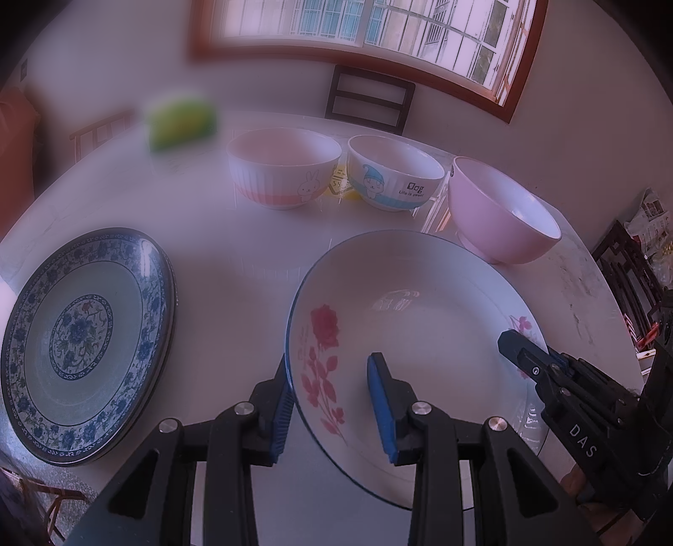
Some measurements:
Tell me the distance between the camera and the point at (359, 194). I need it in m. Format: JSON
{"answer_m": 0.270}
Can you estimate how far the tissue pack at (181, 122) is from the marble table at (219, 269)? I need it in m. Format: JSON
{"answer_m": 0.342}
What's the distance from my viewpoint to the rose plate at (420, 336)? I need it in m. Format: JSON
{"answer_m": 0.152}
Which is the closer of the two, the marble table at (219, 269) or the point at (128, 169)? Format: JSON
{"answer": "marble table at (219, 269)"}
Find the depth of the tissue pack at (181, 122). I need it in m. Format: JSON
{"answer_m": 0.316}
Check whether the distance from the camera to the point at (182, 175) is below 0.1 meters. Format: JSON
{"answer": false}
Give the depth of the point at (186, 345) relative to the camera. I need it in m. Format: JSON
{"answer_m": 0.148}
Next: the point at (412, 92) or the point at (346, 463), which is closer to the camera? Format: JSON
{"answer": "point at (346, 463)"}
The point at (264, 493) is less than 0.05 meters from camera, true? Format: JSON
{"answer": false}
